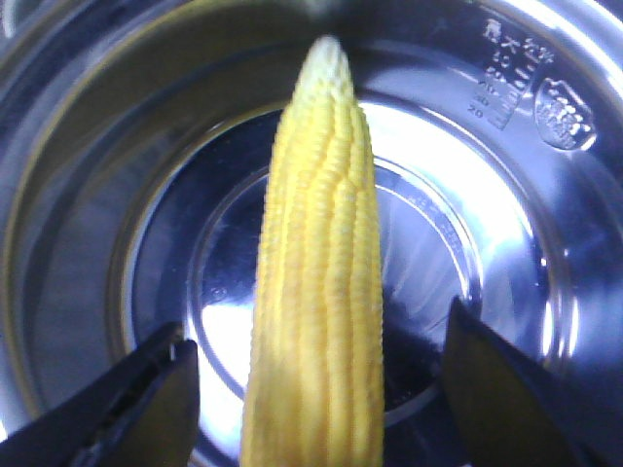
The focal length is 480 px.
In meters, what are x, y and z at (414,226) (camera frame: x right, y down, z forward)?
(0.047, 0.002, 0.215)

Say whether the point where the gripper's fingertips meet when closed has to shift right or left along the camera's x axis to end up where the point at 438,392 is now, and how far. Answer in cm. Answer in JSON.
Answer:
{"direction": "right", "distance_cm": 4.8}

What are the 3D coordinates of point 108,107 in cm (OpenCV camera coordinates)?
(-7.4, -4.2, 17.9)

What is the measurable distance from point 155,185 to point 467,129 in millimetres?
138

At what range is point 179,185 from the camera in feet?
0.712

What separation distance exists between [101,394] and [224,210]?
0.480 ft

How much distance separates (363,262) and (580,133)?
0.107 metres

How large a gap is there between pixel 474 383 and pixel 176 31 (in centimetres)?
15.1

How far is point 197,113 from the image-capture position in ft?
0.683

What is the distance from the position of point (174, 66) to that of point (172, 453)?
140mm

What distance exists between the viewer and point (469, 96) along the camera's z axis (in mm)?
196

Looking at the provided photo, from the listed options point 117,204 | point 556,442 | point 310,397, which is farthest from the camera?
point 117,204

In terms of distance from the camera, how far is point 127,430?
79 mm

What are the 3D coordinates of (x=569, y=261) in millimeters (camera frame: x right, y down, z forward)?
(102, 15, 188)

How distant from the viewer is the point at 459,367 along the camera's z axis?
0.343 feet

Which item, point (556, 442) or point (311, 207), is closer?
point (556, 442)

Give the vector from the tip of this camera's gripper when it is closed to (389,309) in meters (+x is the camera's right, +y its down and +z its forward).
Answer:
(0.031, 0.005, 0.085)

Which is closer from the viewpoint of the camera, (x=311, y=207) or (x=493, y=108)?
(x=311, y=207)

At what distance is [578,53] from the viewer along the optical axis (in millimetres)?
158

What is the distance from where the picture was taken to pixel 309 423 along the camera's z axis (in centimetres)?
9.9

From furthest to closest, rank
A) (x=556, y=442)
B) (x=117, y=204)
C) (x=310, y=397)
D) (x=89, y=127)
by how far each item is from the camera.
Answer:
(x=117, y=204) → (x=89, y=127) → (x=310, y=397) → (x=556, y=442)

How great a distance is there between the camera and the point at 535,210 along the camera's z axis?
196mm

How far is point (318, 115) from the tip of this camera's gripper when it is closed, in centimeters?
6.2

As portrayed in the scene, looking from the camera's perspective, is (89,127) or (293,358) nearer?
(293,358)

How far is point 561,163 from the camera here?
0.594ft

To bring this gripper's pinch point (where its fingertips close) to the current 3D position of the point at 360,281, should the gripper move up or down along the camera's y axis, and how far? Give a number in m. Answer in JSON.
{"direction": "up", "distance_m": 0.018}
